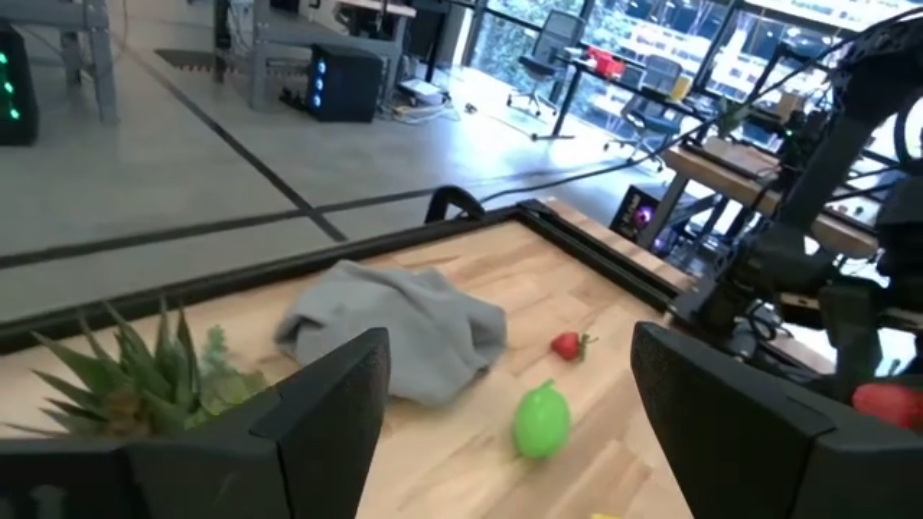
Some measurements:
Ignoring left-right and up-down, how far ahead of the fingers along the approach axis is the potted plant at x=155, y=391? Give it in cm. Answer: about 12.4 centimeters
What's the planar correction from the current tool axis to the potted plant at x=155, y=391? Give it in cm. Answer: left 18.6 centimeters / down 10.1 centimeters
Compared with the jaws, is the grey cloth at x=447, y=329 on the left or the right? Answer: left
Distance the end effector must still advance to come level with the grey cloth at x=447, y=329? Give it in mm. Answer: about 309 millimeters
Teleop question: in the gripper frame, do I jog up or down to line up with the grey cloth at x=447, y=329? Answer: down
